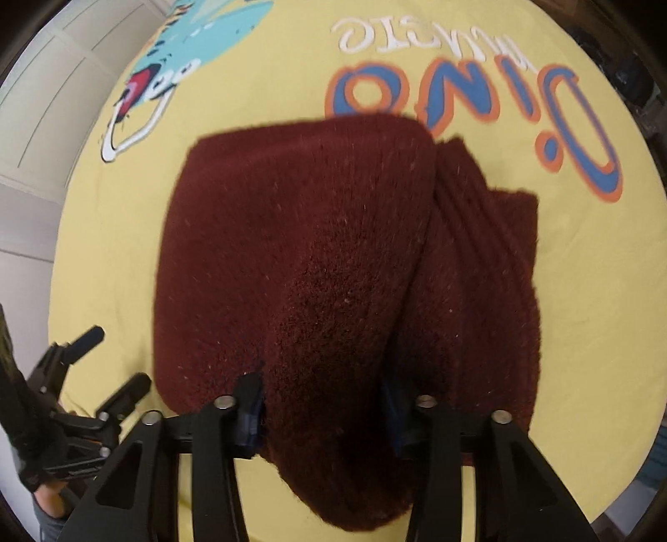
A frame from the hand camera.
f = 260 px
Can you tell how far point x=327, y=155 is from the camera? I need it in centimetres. About 12.3 centimetres.
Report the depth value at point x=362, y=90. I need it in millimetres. About 197 millimetres.
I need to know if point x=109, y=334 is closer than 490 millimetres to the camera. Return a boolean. True
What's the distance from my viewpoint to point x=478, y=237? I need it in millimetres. About 134 millimetres.
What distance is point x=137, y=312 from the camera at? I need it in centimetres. About 24.8 centimetres.
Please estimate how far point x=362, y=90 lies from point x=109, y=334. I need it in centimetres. About 44.9 centimetres.
